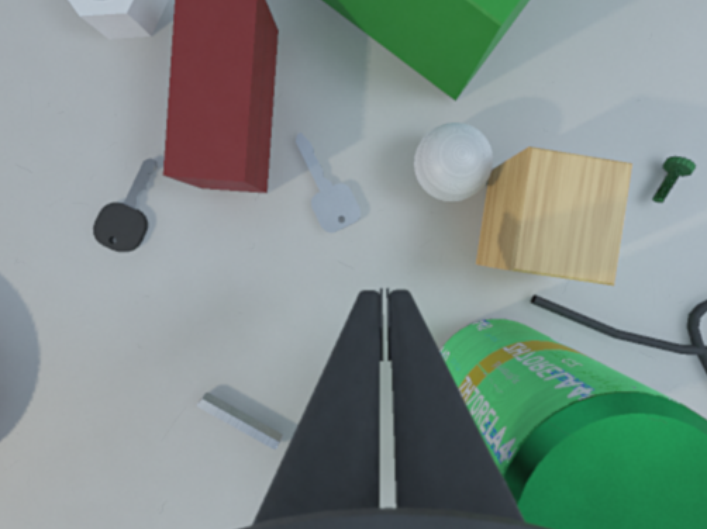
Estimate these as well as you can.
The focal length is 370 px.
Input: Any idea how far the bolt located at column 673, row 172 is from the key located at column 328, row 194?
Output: ~187 mm
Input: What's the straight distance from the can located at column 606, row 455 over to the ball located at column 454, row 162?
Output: ~119 mm
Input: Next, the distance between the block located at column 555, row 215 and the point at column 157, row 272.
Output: ~201 mm
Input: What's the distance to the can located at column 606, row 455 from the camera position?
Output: ~94 mm
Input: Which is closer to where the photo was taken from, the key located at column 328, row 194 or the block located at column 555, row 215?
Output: the block
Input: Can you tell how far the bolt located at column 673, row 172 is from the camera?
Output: ~186 mm
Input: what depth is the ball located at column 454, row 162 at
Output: ~162 mm
